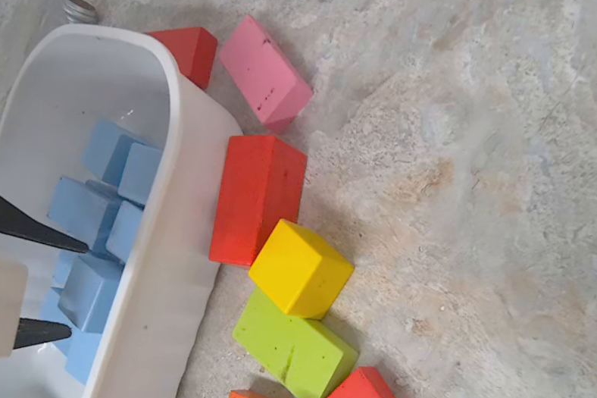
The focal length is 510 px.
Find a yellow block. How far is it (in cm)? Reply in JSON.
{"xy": [301, 272], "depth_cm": 22.3}
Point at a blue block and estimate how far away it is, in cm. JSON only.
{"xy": [94, 279], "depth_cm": 30.1}
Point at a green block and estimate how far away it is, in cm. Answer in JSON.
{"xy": [301, 351], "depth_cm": 23.5}
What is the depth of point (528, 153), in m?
0.21
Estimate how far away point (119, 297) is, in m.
0.23
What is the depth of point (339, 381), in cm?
23.0
